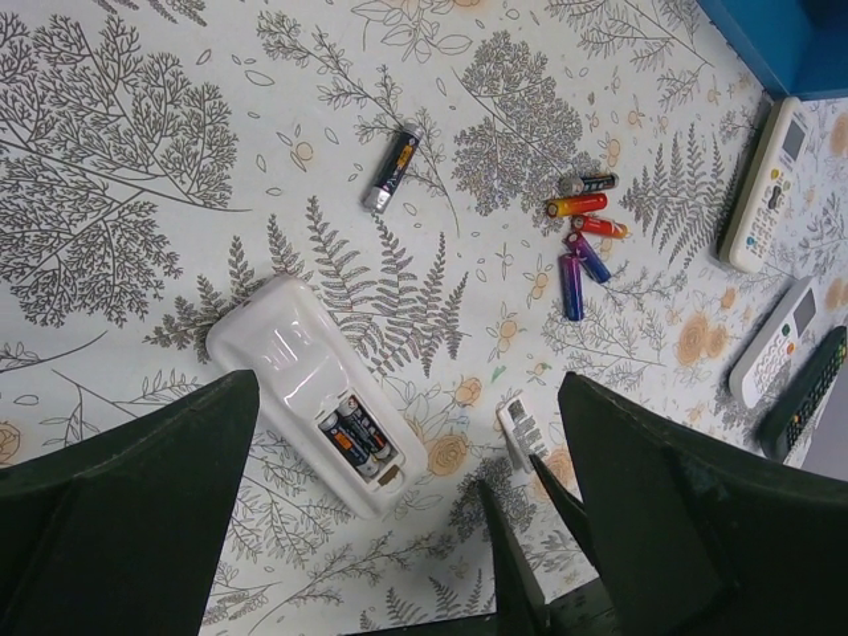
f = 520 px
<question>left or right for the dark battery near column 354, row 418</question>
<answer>Left</answer>
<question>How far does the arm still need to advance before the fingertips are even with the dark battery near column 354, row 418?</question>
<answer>About 3.9 centimetres</answer>
